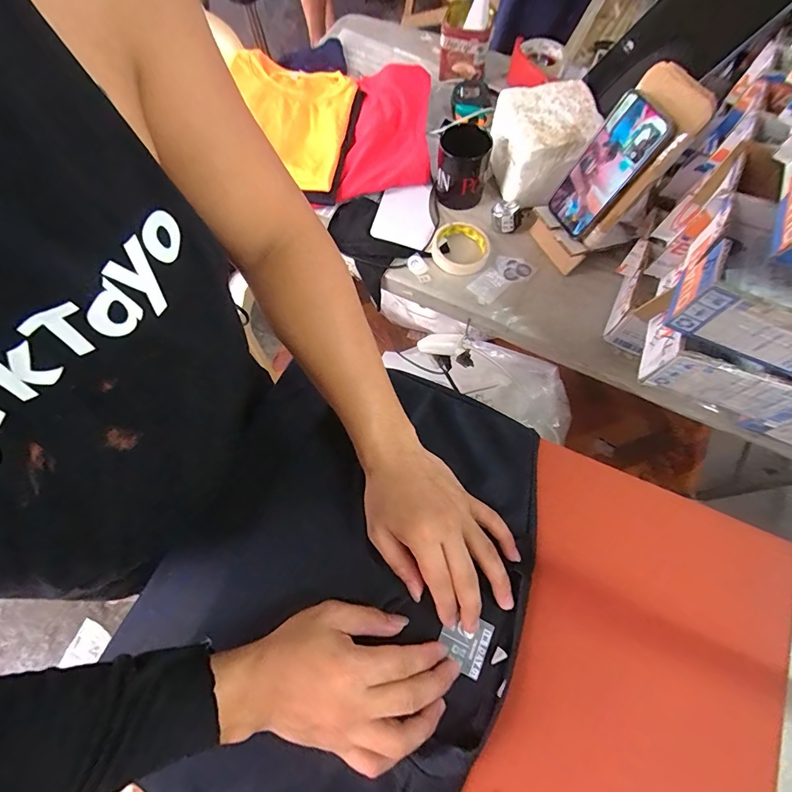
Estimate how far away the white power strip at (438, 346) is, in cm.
72.8
